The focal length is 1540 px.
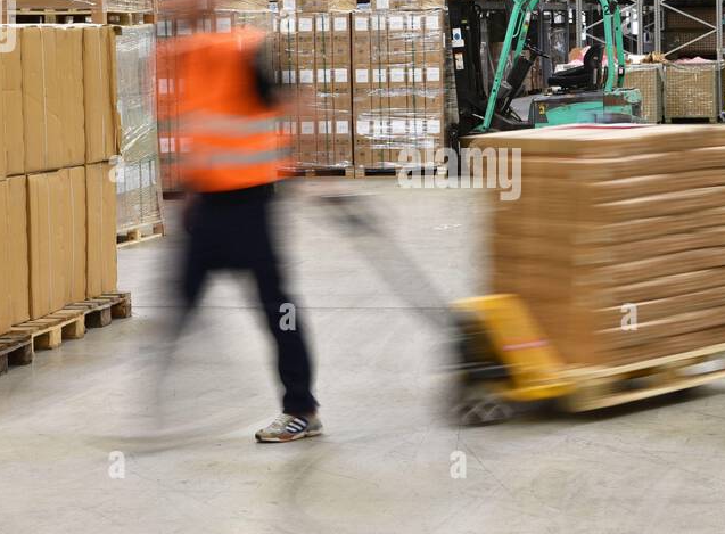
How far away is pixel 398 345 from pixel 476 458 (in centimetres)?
187

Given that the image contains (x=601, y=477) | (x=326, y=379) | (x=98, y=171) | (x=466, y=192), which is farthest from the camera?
(x=466, y=192)

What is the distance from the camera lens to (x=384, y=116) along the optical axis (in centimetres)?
1382

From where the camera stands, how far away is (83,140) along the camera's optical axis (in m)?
7.50

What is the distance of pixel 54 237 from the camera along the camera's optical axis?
23.8ft

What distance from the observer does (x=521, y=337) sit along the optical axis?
5.53 meters

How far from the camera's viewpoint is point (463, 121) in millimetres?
14536

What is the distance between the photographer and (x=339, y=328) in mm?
7298

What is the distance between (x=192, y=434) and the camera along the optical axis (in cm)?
550

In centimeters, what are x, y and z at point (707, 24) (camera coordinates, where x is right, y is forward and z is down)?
(414, 1821, -291)

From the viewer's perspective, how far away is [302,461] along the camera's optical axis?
5082 millimetres

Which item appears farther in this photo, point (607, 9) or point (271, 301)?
point (607, 9)

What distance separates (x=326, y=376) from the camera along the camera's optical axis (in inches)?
250

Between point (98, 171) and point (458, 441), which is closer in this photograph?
point (458, 441)

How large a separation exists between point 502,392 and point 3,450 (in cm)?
175

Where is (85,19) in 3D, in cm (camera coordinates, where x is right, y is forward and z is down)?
(-177, 995, -158)

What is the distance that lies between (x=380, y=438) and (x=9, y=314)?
2.21m

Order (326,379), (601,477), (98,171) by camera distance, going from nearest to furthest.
(601,477)
(326,379)
(98,171)

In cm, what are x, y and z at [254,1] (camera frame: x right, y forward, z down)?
(-96, 1371, -236)

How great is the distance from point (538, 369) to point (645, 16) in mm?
15112

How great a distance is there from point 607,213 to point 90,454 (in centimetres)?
195

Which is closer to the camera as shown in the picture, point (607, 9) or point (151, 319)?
point (151, 319)

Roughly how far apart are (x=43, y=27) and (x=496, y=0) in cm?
1260
